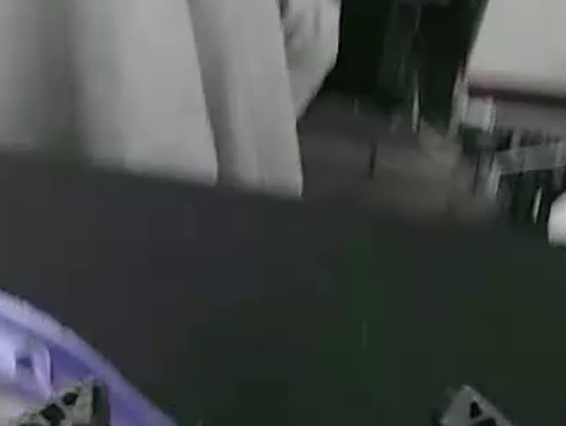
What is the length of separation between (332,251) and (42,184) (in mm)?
177

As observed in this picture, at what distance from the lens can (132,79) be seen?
1.936 ft

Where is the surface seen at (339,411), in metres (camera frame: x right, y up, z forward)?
(0.026, -0.093, 0.375)

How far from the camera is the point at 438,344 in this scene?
1.329 ft

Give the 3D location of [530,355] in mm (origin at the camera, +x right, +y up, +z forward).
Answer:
(119, -70, 405)

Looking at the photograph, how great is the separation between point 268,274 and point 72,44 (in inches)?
10.56

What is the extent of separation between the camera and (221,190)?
1.545ft

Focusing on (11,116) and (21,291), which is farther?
(11,116)

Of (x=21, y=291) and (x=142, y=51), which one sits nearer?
(x=21, y=291)

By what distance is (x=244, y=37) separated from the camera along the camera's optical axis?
0.603m

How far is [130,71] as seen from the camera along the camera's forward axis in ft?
1.930

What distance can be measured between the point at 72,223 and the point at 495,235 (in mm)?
236

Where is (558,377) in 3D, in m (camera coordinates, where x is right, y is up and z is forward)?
(0.129, -0.079, 0.397)

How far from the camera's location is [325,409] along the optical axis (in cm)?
37.5

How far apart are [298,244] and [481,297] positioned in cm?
9.8

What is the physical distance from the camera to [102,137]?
0.611m

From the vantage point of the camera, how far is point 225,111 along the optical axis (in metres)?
0.630

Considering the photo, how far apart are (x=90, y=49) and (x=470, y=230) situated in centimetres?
30.6

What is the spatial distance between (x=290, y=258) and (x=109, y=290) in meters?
0.100

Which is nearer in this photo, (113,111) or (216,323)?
(216,323)

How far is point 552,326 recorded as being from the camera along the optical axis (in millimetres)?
418
